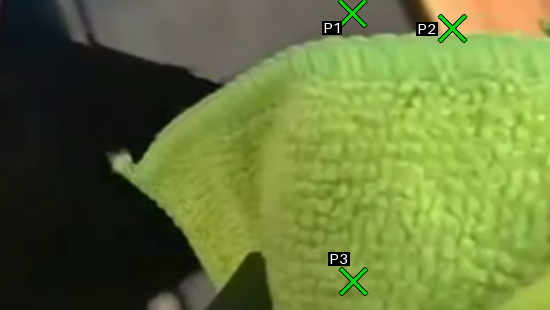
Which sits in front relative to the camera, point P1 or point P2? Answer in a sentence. Out of point P1 and point P2, closest to the camera is point P2.
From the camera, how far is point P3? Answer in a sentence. In camera coordinates, point P3 has a depth of 7.8 cm.
